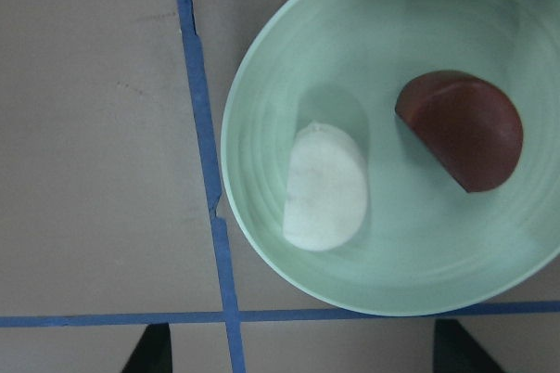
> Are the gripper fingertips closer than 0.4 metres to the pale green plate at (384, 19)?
yep
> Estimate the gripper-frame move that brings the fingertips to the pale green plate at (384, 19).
0.045 metres right, 0.128 metres up, 0.064 metres forward
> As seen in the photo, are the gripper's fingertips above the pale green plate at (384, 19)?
nope
